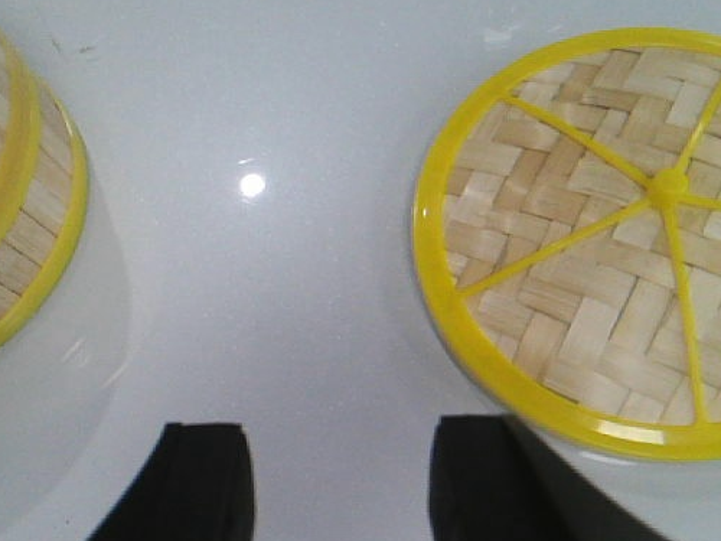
Which of these two is further from the camera: the spot at pixel 36,100, the spot at pixel 227,5?
Answer: the spot at pixel 227,5
Tell me how far it is between the spot at pixel 675,266 and the spot at pixel 36,100. (Unit: millimeters)
Answer: about 316mm
For the log: distance between the spot at pixel 227,5 and the spot at pixel 19,12? (Unit: millimeters)
Answer: about 139mm
